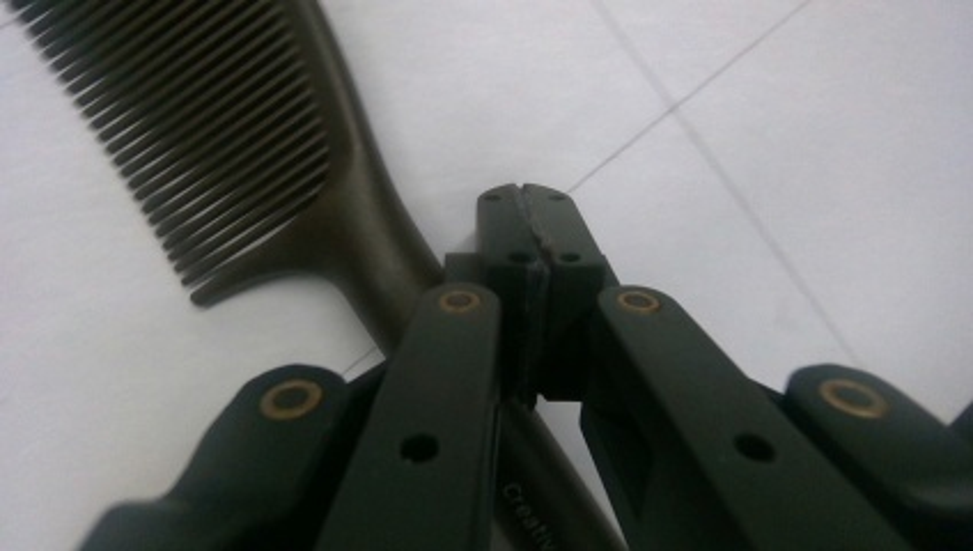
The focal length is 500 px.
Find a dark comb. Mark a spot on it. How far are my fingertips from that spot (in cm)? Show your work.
Where the fingertips would meet: pixel (508, 254), depth ≈ 10.8 cm
Dark comb: pixel (207, 83), depth ≈ 9.7 cm
Forward = object depth - fingertip depth = 9.7 - 10.8 = -1.1 cm
Right of the fingertips ≈ -6.0 cm
Down from the fingertips ≈ -3.3 cm
Total distance = √(forward² + right² + down²) = √((-1.1)² + (-6.0)² + (-3.3)²) = 6.9 cm
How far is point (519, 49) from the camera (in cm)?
11.3
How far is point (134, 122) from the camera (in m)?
0.099
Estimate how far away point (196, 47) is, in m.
0.097
